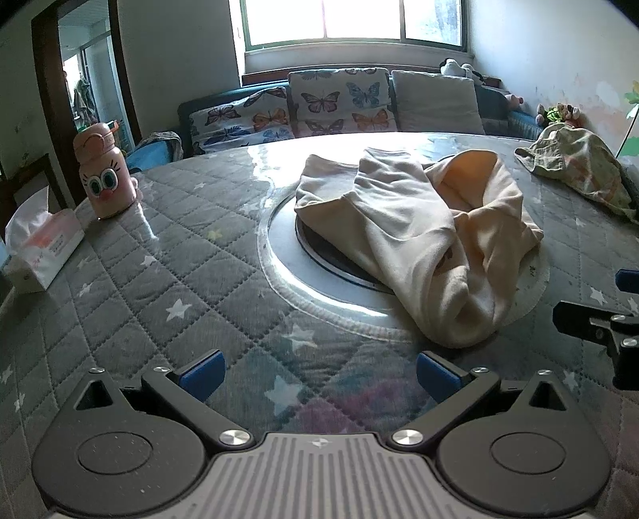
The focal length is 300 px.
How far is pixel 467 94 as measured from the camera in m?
1.538

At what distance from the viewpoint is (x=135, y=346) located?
0.654 ft

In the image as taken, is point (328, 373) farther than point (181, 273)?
No

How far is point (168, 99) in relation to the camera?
154.2 cm

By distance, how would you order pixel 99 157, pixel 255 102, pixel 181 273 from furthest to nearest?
pixel 255 102
pixel 99 157
pixel 181 273

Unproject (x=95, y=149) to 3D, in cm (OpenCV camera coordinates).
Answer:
(-33.7, -19.6, 31.5)

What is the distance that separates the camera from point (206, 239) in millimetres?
304

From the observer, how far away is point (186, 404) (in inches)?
2.82

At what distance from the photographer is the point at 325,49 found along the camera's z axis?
1943mm

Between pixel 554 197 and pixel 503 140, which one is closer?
pixel 554 197

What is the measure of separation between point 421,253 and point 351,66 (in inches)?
95.70

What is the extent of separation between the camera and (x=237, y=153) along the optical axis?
526 millimetres

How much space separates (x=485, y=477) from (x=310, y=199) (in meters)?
0.310

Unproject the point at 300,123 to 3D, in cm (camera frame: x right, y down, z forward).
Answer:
(-12.2, -93.8, 159.8)

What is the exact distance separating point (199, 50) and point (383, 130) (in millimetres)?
1345

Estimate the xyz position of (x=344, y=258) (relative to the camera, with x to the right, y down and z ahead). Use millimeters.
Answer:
(20, -20, 264)

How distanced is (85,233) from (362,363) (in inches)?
18.19

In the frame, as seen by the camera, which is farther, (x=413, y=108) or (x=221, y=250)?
(x=413, y=108)

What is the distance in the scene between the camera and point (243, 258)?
0.892 ft

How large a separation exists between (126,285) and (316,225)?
206 mm

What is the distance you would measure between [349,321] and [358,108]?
1.727 metres

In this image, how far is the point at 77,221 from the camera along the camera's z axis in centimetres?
33.0

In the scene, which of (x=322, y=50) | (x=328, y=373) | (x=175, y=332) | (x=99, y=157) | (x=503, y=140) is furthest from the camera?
(x=322, y=50)
